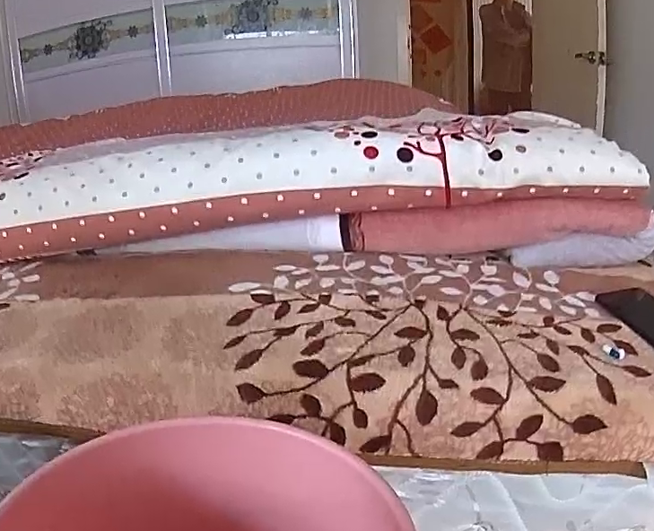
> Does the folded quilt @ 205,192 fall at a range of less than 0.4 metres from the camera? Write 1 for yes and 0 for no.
0
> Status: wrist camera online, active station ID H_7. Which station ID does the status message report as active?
Station ID H_7
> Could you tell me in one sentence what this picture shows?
A bed covered with a tan blanket with a brown leaf pattern has folded bedding piled on it, with a pink rounded container in the foreground and white panels and an open doorway behind.
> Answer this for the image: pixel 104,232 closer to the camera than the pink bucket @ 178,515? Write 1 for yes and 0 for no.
0
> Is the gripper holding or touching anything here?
No gripper fingers are visible, so I can't see it holding or touching anything.
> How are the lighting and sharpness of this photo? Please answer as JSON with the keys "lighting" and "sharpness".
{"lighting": "bright enough to see the scene clearly", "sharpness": "slightly soft"}
